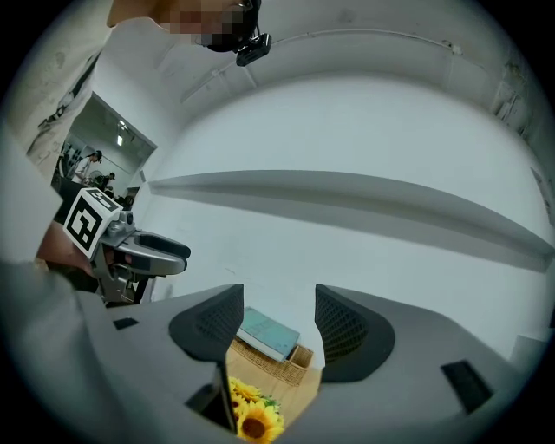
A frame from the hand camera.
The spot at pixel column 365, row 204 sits 51.0 centimeters from the camera.
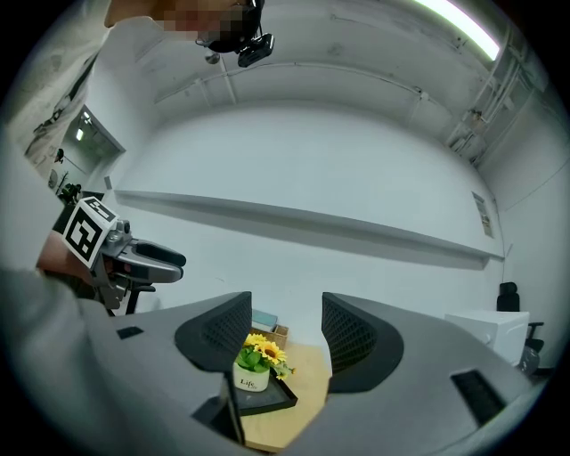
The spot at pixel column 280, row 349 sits 53.0 centimeters from the camera.
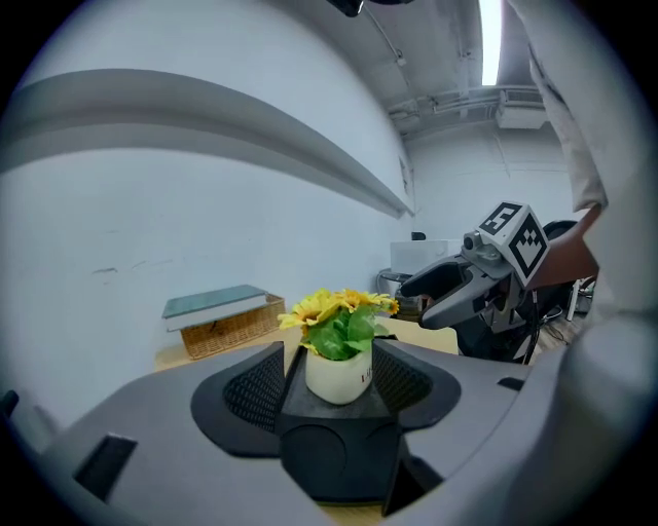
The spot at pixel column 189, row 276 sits 35.3 centimeters from the camera.
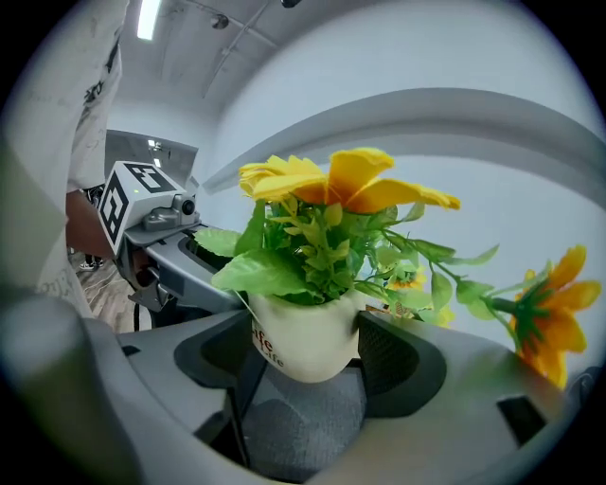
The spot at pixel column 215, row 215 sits 181.0 centimeters from the camera.
